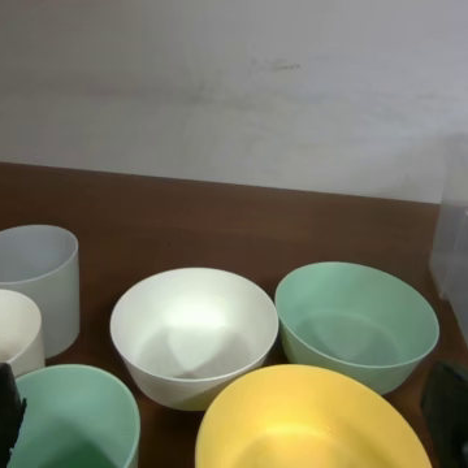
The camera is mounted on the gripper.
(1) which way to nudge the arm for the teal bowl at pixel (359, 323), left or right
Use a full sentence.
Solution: Horizontally, the teal bowl at pixel (359, 323) is offset from the gripper to the right.
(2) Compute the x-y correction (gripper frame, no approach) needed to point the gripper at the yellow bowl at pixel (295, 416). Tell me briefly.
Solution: The gripper should go 0.044 m right and 0.148 m down.
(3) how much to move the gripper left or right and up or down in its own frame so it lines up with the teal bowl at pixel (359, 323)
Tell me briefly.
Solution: Go 0.115 m right and 0.158 m down.
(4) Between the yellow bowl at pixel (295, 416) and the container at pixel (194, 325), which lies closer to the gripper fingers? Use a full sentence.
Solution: Comparing distances from the fingertips to the yellow bowl at pixel (295, 416) and to the container at pixel (194, 325), the shorter one belongs to the yellow bowl.
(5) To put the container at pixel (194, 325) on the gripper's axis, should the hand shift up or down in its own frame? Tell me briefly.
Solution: Shift down.
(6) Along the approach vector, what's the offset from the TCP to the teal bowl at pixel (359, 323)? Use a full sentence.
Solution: Moving straight along its axis, the tool tip reaches the level of the teal bowl at pixel (359, 323) after 0.225 m.
